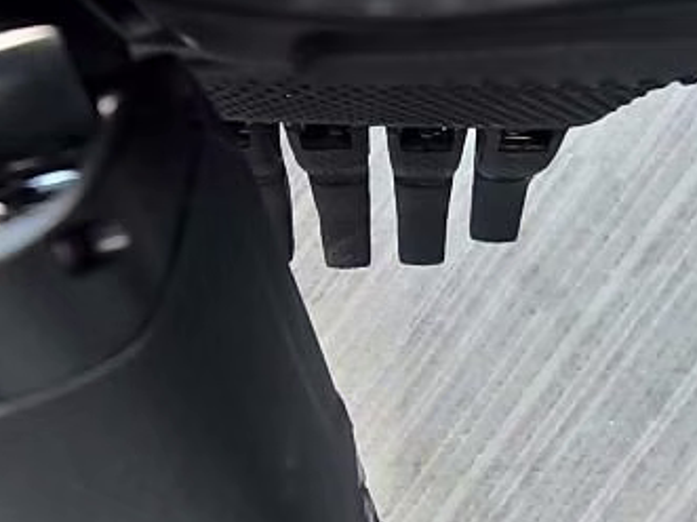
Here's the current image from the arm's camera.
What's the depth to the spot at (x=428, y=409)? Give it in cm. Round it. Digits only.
62

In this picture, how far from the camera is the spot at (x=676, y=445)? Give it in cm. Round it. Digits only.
50

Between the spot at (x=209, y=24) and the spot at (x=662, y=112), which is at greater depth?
spot at (x=662, y=112)

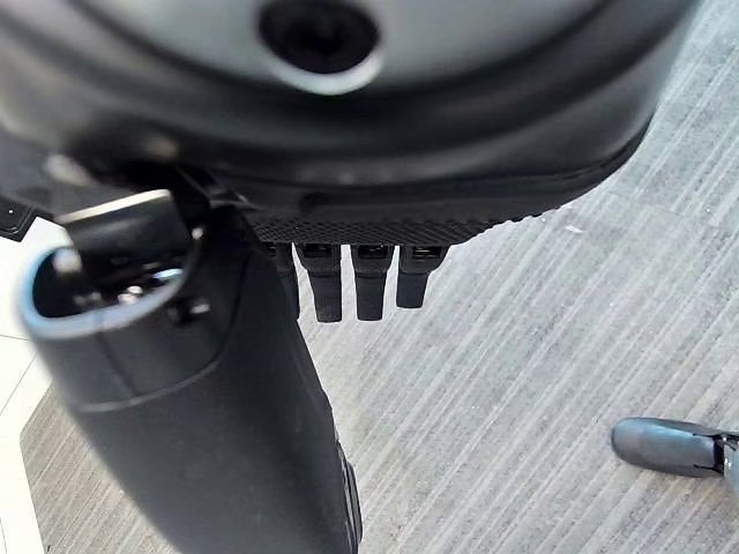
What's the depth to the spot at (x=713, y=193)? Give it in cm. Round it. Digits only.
47

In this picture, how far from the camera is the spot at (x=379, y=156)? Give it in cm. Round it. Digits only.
6

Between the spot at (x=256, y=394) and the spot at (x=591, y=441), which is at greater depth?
spot at (x=591, y=441)

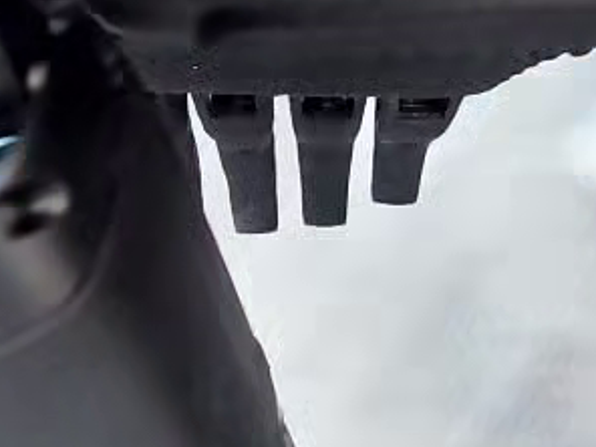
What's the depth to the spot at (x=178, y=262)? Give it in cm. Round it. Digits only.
7

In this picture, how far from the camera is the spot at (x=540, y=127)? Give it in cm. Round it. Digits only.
51

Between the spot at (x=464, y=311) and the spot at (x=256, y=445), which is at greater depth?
spot at (x=464, y=311)

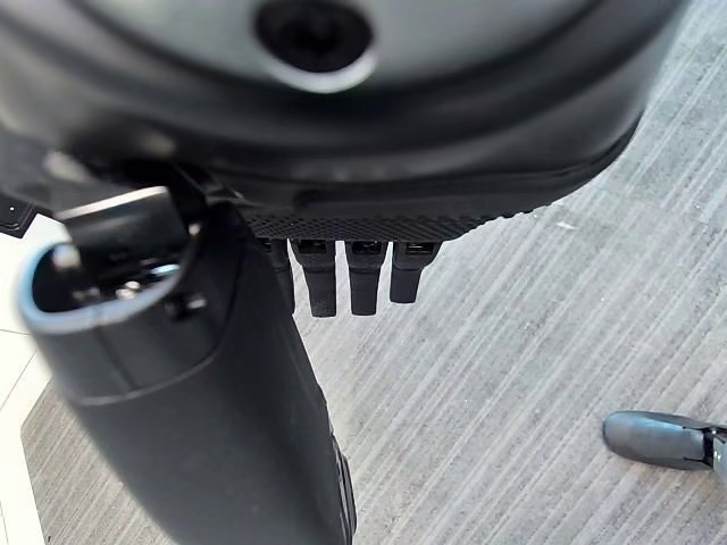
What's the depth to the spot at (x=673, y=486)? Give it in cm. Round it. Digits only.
42

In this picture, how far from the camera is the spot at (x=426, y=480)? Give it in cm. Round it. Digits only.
54

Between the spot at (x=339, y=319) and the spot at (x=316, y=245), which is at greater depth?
spot at (x=339, y=319)

